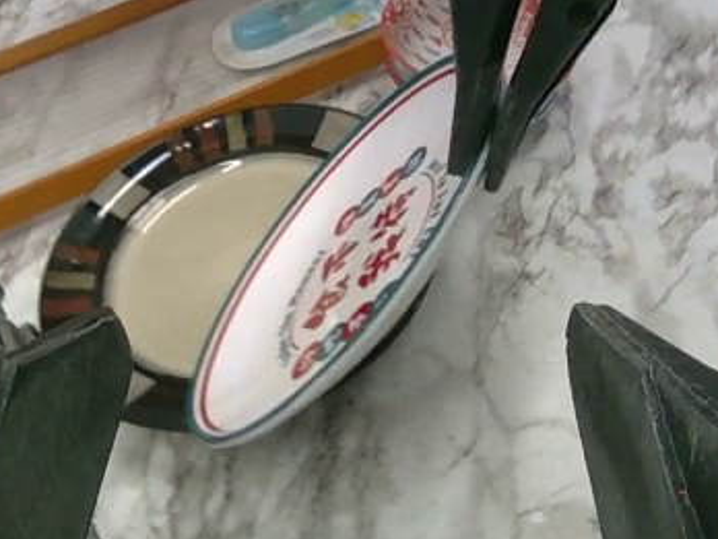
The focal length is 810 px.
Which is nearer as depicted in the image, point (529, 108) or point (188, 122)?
point (529, 108)

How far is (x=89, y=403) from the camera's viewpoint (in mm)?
131

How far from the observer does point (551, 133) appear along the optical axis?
0.507 metres

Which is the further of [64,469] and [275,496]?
[275,496]

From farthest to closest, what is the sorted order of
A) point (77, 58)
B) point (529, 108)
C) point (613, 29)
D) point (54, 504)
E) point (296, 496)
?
point (77, 58) > point (613, 29) > point (296, 496) > point (529, 108) > point (54, 504)

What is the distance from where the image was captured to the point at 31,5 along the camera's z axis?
0.706 meters

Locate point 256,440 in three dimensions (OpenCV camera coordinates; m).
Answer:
(-0.050, 0.084, 0.407)

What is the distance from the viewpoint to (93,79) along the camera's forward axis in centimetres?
61.6

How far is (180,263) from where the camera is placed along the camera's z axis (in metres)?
0.465

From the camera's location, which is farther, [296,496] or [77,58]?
[77,58]

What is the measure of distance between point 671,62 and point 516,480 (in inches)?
12.36

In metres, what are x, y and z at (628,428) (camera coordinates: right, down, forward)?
(0.038, 0.022, 0.115)

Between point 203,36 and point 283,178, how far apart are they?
8.11 inches

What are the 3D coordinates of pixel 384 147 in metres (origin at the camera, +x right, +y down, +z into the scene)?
(0.011, -0.052, 0.344)

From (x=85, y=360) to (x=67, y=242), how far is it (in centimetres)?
36.4

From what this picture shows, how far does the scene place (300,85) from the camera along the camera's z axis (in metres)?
0.546

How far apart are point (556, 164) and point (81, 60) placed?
0.382 m

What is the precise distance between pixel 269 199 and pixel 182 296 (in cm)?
7.7

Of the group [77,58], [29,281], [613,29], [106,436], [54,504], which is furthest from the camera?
[77,58]

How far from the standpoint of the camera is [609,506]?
126 millimetres

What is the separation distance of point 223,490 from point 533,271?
197mm

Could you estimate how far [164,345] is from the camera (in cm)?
43.0

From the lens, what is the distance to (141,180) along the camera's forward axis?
1.628ft
